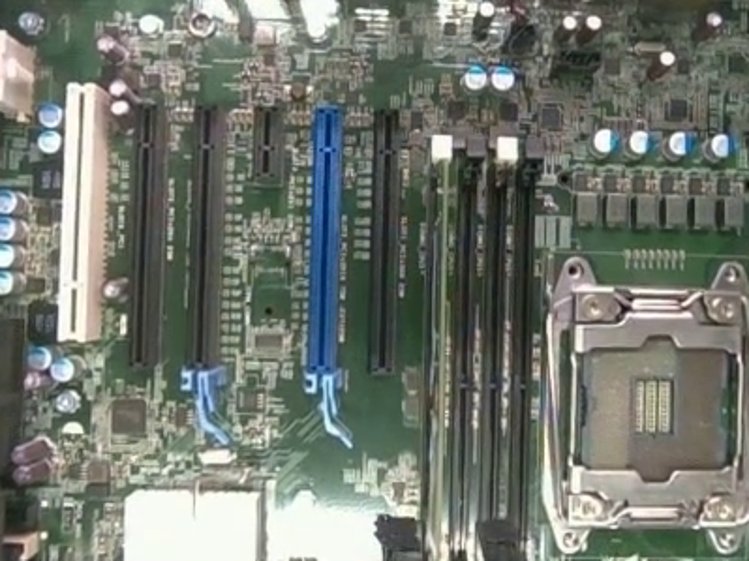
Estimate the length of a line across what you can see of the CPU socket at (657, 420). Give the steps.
Actual size ≈ 8.4 cm
Opposite edges: (657, 527), (659, 287)
Size in the image = √((659 - 657)² + (527 - 287)²) = 240 px
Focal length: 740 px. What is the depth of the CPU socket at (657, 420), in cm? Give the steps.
Distance = focal length · actual size / size in the image = 740 · 8.4 / 240 = 25.9 cm
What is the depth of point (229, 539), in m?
0.249
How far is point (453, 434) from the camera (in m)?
0.259
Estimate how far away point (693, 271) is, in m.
0.264
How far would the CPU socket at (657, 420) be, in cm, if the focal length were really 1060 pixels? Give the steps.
Distance = focal length · actual size / size in the image = 1060 · 8.4 / 240 = 37.1 cm
